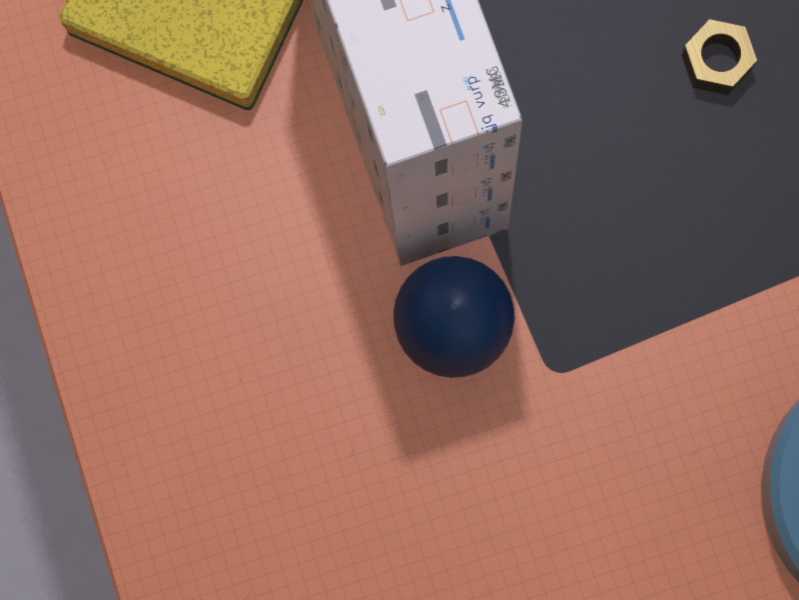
If I drew a straight line from the nut near (726, 38) to point (142, 274), how long would it be? Tell me briefly.

0.323 meters

If I drew a straight line from the ball near (453, 316) to point (203, 466), how long would it be? Tell me briefly.

0.155 meters

If I drew a straight line from point (744, 64) to point (223, 125), how long would it be? Tell me briefly.

0.269 meters

If I drew a straight line from point (90, 24) to point (798, 19), how long would it be? Tell me briefly.

0.366 meters

please estimate depth for the ball near (453, 316)
Tell me briefly.

Around 0.908 meters.

Is the nut near (726, 38) less than 0.42 meters from the camera?

no

